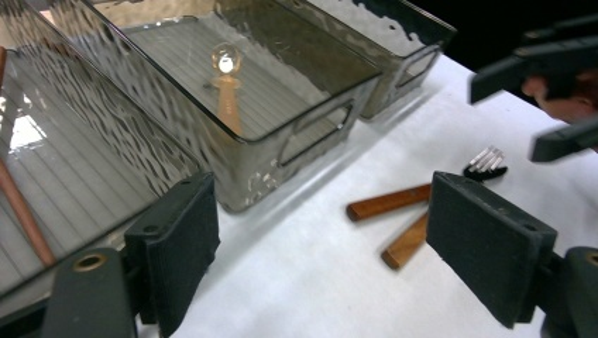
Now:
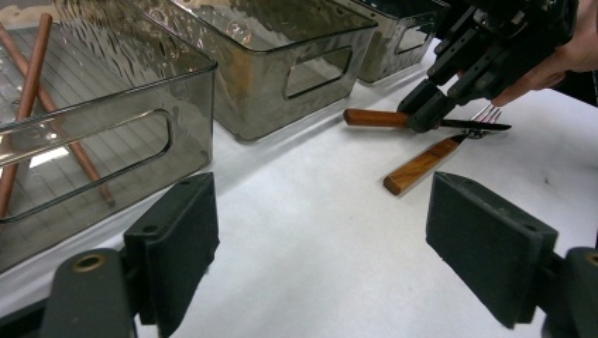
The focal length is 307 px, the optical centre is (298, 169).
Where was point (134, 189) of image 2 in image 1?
hidden
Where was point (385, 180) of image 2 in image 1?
[384, 255]
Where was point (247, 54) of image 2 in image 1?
[240, 142]
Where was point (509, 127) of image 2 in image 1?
[506, 169]
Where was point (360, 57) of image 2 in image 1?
[361, 103]
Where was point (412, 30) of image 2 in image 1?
[416, 63]
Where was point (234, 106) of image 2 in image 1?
[223, 180]
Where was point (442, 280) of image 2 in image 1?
out of view
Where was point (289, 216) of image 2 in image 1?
[284, 312]
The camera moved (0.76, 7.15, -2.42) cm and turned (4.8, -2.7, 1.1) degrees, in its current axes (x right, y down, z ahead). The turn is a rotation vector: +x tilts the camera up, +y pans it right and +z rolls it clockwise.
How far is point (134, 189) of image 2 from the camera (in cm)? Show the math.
In image 1: hidden, so can't triangulate
Depth ≈ 17.4 cm
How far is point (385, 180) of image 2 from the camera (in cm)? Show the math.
In image 1: (384, 255)
Lens distortion: small
Without the rotation = (384, 255) rotated by (-4.8, 2.7, -1.1) degrees = (404, 283)
Parallax in y = 283 − 180 = 103 px
Pixels from centre = 283 − 169 = 114 px
Depth = (focal length × move down − pixels from centre × move ahead) ÷ parallax = (307 × 7.15 − 114 × (-2.42)) ÷ 103 = (2195.05 − (-275.88)) ÷ 103 = 2470.93 ÷ 103 = 24.0 cm
